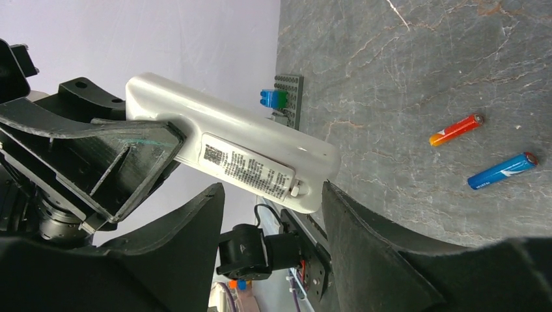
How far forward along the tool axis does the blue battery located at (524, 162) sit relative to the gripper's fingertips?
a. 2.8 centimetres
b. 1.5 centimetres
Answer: a. 2.8 centimetres
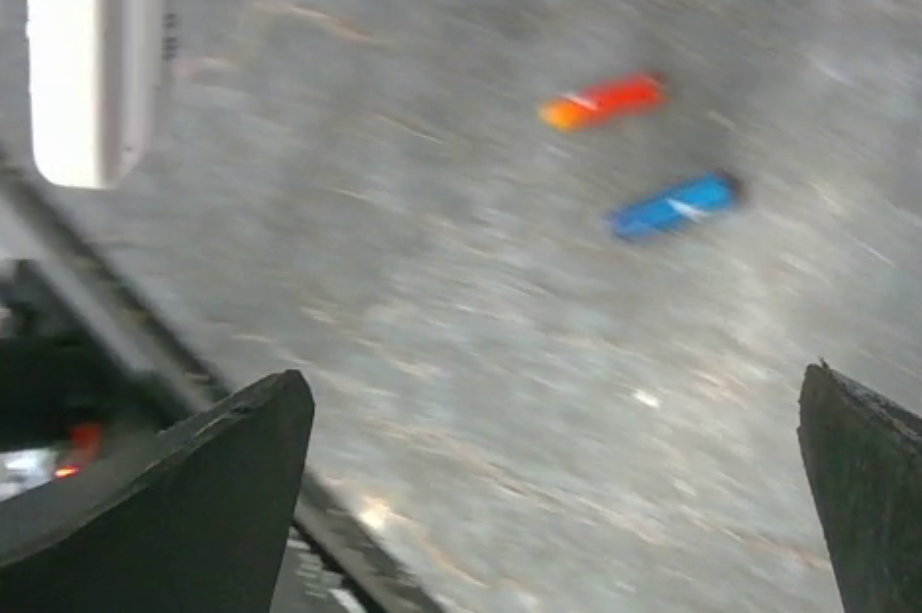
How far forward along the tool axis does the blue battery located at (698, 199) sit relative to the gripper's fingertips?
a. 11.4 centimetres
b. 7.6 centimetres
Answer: a. 11.4 centimetres
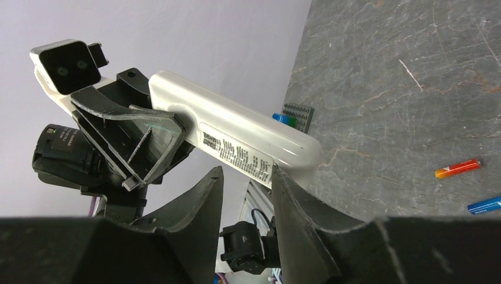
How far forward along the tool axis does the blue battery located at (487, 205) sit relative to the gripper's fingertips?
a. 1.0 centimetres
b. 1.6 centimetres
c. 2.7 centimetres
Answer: c. 2.7 centimetres
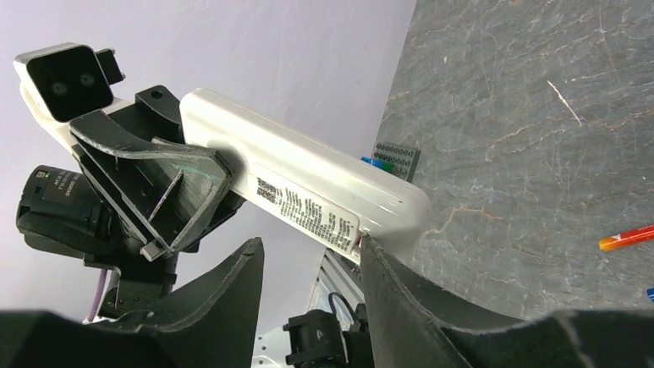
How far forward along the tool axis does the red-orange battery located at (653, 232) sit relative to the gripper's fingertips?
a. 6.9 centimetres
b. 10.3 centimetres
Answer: a. 6.9 centimetres
